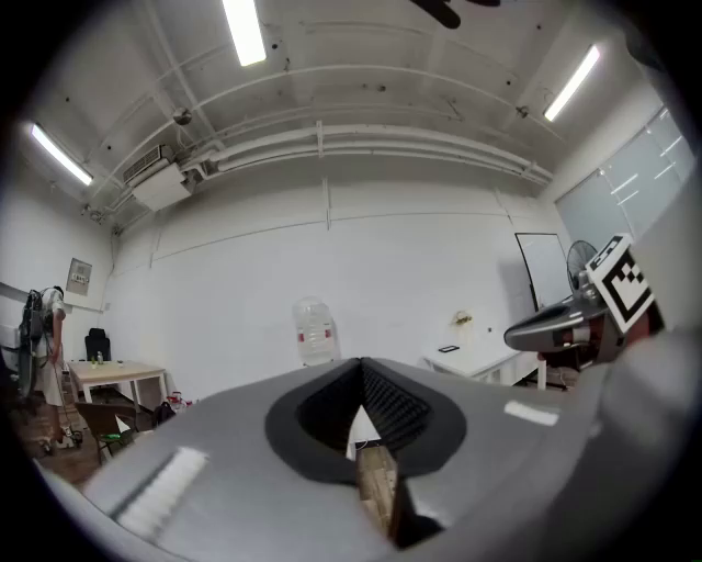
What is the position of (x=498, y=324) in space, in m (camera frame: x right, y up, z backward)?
(1.501, -0.477, -1.348)

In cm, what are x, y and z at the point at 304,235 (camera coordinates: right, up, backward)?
(-47.1, 41.6, -153.7)

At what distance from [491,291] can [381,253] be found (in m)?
1.264

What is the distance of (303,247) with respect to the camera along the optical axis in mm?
1502

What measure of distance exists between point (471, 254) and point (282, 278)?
1922mm

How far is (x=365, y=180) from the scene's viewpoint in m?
1.757

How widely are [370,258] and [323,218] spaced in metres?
0.628

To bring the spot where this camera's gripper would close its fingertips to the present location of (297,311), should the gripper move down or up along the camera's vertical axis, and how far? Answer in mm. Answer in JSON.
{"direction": "down", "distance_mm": 174}

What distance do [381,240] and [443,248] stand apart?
65.5 centimetres

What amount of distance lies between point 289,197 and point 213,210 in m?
1.049

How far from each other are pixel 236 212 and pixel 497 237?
314.8cm

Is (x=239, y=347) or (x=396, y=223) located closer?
(x=239, y=347)

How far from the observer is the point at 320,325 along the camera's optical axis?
3.603ft

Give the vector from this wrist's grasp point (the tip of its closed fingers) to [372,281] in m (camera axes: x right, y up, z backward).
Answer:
(0.160, 0.025, -1.321)

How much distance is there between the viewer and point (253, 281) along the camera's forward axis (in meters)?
1.399

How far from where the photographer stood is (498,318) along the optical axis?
53.70 inches

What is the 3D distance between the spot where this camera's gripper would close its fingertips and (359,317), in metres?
1.266

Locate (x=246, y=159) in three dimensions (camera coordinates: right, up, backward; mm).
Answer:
(-1064, 1183, -1264)

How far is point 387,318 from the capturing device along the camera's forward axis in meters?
1.348

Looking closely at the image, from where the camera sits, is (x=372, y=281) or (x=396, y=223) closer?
(x=372, y=281)

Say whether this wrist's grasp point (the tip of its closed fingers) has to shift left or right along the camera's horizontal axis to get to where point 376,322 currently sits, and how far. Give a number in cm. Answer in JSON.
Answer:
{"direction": "right", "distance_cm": 18.9}

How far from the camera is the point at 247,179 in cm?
176.0

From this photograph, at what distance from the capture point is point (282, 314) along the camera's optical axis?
133.1 cm

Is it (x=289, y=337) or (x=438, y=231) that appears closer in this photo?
(x=289, y=337)

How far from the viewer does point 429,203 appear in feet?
5.569
